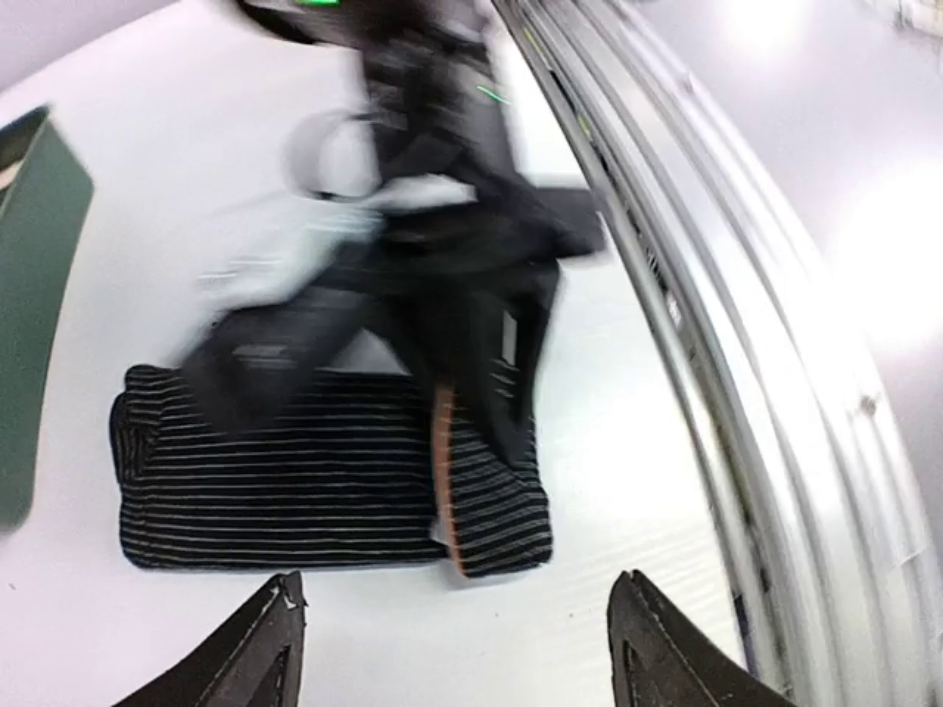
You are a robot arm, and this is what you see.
The side of the gripper that the black pinstriped cloth garment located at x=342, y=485 is on is the left.
The black pinstriped cloth garment lies ahead of the gripper tips, along the gripper axis, by 10.2 centimetres.
